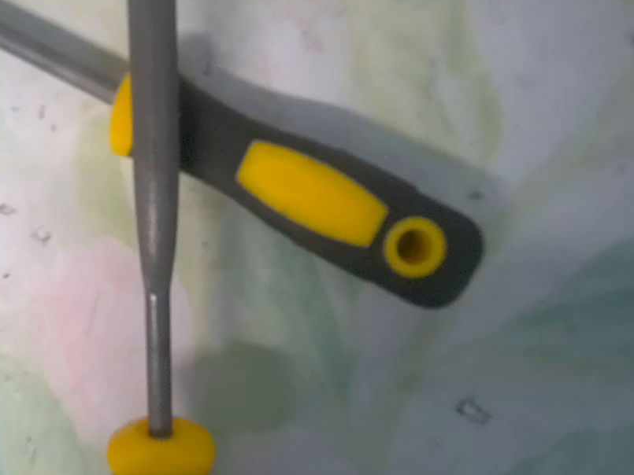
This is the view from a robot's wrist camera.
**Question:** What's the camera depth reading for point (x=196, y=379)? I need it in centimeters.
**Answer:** 10.0 cm

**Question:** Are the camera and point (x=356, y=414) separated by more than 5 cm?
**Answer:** yes

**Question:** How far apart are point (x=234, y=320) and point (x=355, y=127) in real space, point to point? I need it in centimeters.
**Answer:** 3.8 cm

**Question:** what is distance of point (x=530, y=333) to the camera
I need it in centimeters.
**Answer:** 10.8 cm

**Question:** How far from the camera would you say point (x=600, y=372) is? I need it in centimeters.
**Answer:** 11.1 cm

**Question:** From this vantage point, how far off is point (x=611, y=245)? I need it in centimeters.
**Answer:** 10.8 cm

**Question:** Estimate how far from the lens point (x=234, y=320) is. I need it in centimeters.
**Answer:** 9.9 cm

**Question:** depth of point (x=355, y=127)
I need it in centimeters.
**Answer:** 9.8 cm

